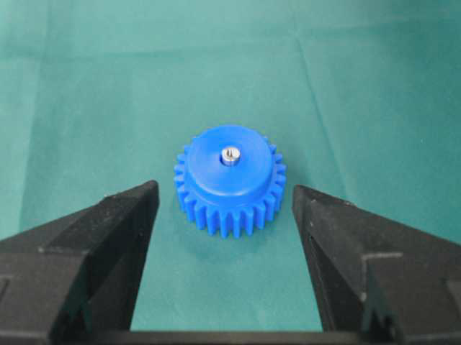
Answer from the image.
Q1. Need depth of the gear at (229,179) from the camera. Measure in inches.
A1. Around 12 in.

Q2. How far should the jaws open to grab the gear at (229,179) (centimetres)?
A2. Something like 8 cm.

